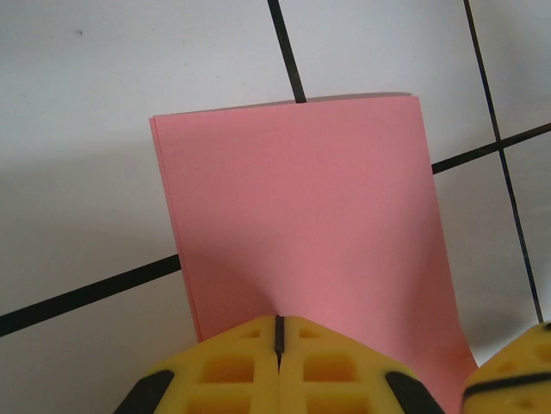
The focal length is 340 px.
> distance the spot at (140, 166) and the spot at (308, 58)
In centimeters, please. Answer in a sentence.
Measured point to point, the spot at (140, 166) and the spot at (308, 58) are 6.2 cm apart.
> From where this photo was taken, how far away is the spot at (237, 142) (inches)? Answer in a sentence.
From the viewpoint of this photo, the spot at (237, 142) is 3.7 in away.
